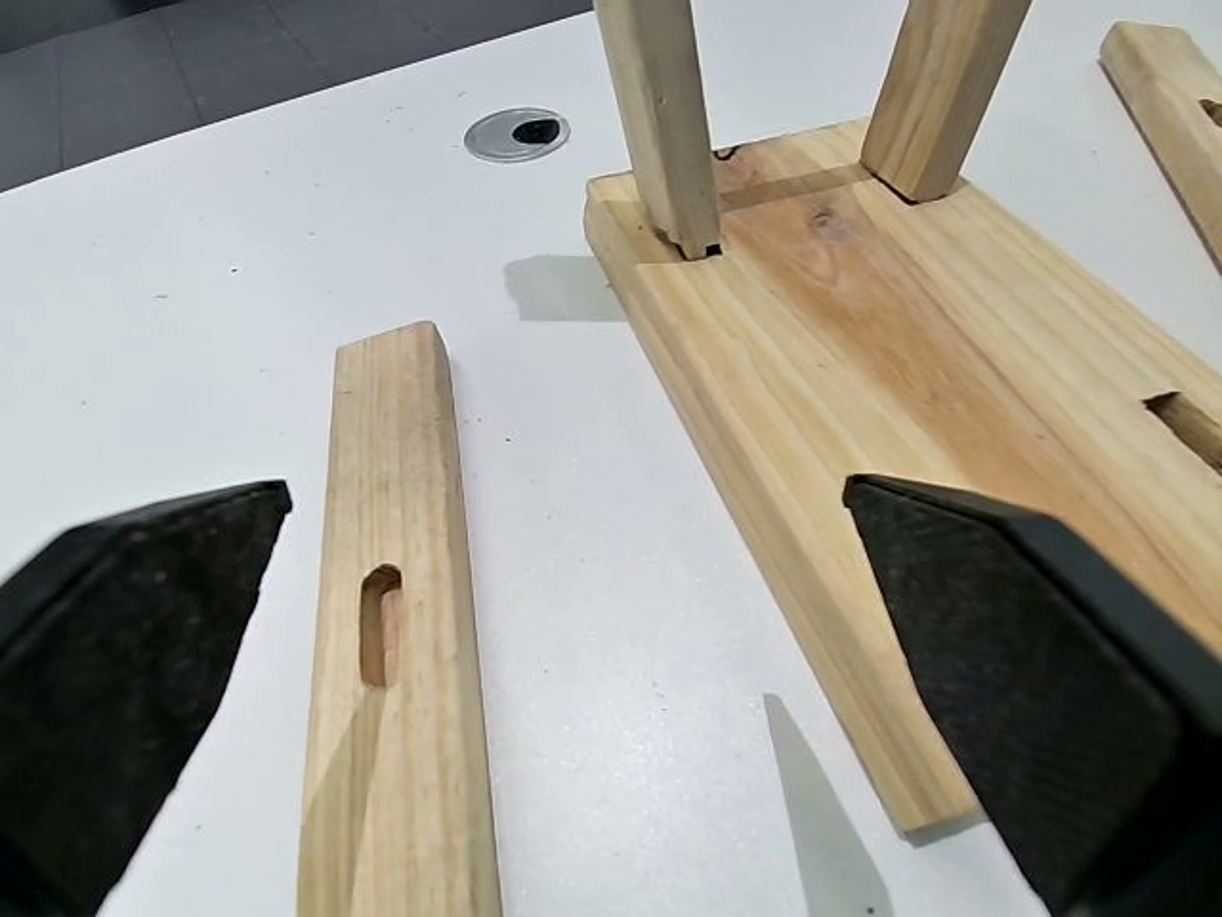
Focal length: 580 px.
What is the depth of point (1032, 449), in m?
0.159
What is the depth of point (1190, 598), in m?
0.133
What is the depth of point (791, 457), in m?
0.161
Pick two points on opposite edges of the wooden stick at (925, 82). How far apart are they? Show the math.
Real span ≈ 3.8 cm
Opposite edges: (891, 68), (986, 107)
Span in pixels = √((986 − 891)² + (107 − 68)²) = 103 px
